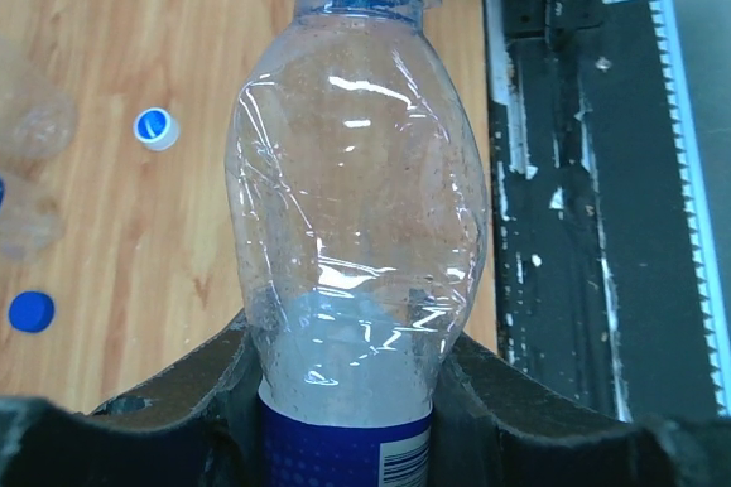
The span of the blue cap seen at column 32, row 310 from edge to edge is 3.3 cm.
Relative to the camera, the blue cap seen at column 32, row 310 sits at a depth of 39.3 cm.
